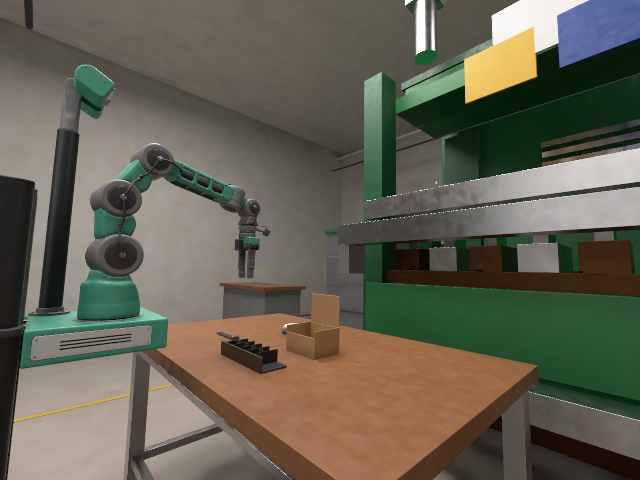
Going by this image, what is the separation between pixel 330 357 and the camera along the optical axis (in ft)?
3.677

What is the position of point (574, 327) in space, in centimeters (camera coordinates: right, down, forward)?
(121.2, 41.7, 144.2)

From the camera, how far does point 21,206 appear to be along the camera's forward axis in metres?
0.658

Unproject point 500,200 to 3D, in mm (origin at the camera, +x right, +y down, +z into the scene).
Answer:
(949, -208, 1593)

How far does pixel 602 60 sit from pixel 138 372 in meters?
3.358

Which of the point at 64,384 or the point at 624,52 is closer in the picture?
the point at 624,52

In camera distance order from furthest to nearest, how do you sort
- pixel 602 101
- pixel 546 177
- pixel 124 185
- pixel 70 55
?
pixel 70 55
pixel 602 101
pixel 546 177
pixel 124 185

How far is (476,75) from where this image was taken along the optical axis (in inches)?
74.97

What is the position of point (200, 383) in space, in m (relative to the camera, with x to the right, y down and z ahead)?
(-0.340, 0.408, 0.862)

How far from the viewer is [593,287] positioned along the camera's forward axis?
1.463 metres

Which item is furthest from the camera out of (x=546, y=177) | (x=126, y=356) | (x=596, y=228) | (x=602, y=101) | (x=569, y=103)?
(x=126, y=356)

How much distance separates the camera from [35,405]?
2.460 meters

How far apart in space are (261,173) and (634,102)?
20.046 ft

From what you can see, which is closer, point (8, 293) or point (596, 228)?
point (8, 293)

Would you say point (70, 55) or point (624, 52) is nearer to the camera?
point (624, 52)

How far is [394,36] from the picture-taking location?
4487 millimetres

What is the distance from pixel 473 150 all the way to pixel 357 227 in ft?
5.831

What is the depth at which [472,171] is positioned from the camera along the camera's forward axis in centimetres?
298.6

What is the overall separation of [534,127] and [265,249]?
551.0cm

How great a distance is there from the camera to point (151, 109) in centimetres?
554.7

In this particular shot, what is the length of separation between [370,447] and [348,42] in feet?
17.419

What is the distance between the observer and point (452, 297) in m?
1.874

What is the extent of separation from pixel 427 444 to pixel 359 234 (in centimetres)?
151.3
